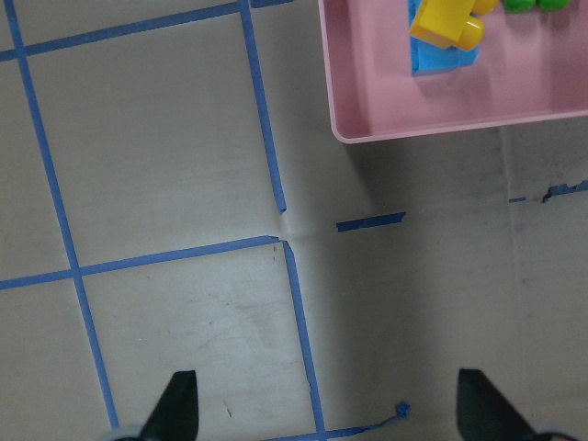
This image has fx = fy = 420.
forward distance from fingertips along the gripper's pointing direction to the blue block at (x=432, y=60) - 0.26 m
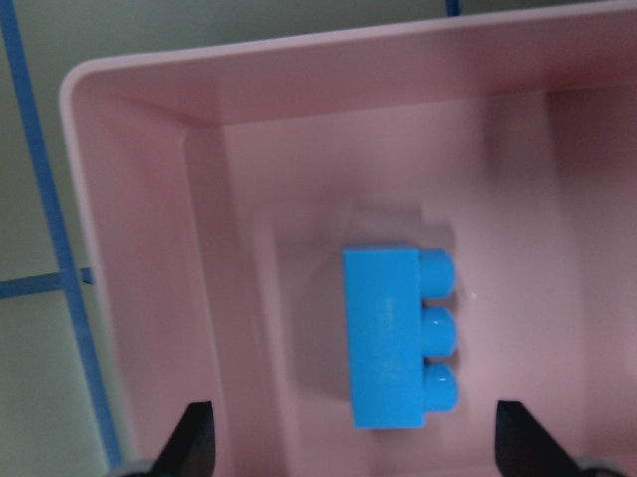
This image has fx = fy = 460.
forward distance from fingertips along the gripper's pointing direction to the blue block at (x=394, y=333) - 0.09 m
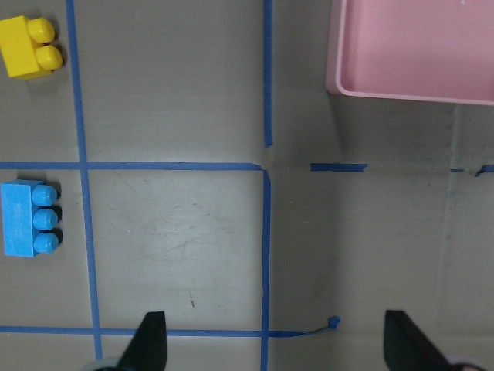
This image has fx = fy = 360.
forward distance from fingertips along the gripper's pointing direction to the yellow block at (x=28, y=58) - 0.28 m
